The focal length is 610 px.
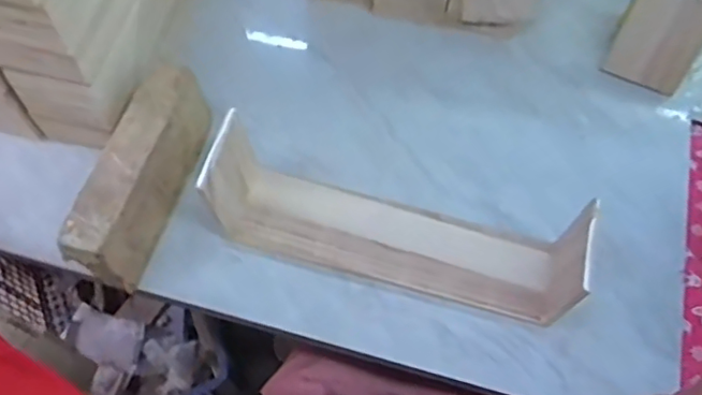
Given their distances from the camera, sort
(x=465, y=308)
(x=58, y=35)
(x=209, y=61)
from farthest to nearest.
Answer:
(x=209, y=61) > (x=465, y=308) > (x=58, y=35)

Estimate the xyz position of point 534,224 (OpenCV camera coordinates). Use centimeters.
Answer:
(19.5, 2.9, 64.9)

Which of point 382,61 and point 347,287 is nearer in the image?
point 347,287

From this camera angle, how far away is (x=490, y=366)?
58.9 cm

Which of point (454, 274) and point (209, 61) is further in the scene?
point (209, 61)

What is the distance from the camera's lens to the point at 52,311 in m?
1.274

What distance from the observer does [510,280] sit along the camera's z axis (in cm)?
61.5

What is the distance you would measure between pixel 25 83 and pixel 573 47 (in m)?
0.620

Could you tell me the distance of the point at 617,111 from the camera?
0.730m

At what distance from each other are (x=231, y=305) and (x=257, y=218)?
0.300 ft

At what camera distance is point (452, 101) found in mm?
710

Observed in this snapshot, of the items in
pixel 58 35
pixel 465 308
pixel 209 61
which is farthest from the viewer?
pixel 209 61

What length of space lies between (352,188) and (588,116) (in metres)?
0.298

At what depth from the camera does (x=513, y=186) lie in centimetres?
66.4

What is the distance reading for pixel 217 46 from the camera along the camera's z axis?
0.714 meters

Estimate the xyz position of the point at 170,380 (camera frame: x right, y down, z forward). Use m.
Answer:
(-0.355, 0.359, 1.195)

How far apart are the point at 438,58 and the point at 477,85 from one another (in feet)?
0.192

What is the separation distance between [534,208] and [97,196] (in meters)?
0.438

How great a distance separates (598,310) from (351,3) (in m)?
0.458

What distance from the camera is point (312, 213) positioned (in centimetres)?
63.6

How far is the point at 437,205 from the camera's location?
0.655 metres

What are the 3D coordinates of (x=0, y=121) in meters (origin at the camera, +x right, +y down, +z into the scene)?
(-0.376, -0.081, 0.654)
